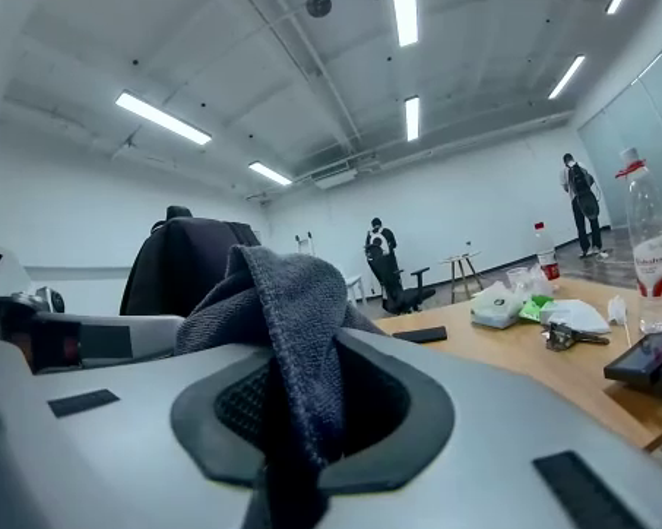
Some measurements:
**What is the depth value of pixel x=477, y=203? Reply in plain English.**
That's 3.99 m.

**Could you check if pixel x=437, y=320 is closer to the camera than 2 m?**
yes

**What's the z-distance of pixel x=390, y=183 from the camera? Reply in plain English.**
Its depth is about 4.54 m.

**How long would a straight line from pixel x=347, y=171 to pixel x=342, y=127 be? Reply in plain English.**
0.96 m

**Say the depth of pixel x=347, y=171. Reply in plain English.**
Looks like 4.37 m.

**Check: pixel x=342, y=127 nearer than 1.6 m to camera?**
no

